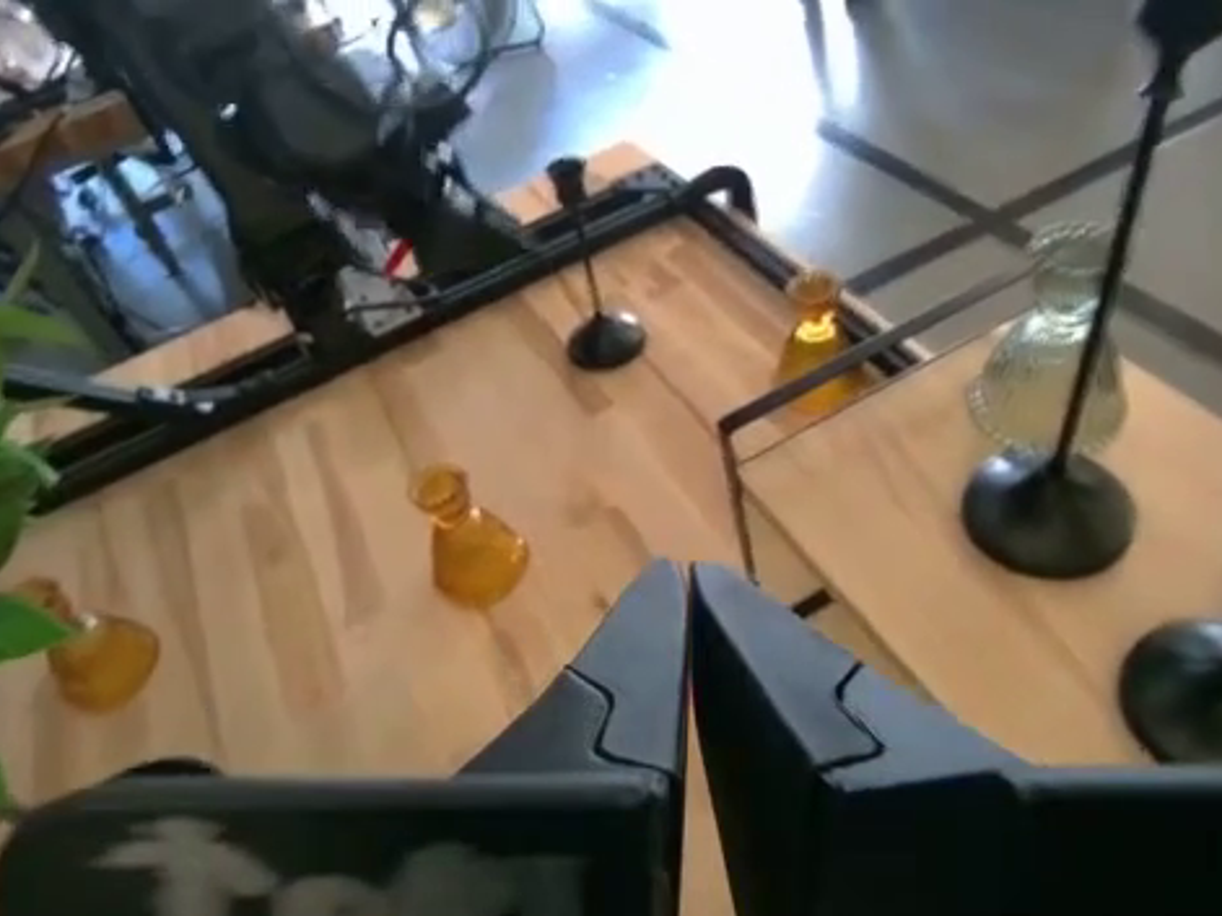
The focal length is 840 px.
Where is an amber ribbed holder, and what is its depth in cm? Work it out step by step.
Position in the image: (478, 548)
Opposite edges: (411, 485), (507, 593)
Size in the image = √((507 − 411)² + (593 − 485)²) = 144 px
Real size ≈ 9.9 cm
Depth = focal length × real size ÷ size in the image = 840 × 9.9 ÷ 144 = 57.8 cm
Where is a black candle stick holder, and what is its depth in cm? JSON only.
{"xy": [1049, 509], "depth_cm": 34.5}
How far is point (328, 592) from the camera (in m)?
0.612
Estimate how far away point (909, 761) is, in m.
0.059
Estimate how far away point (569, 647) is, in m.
0.540
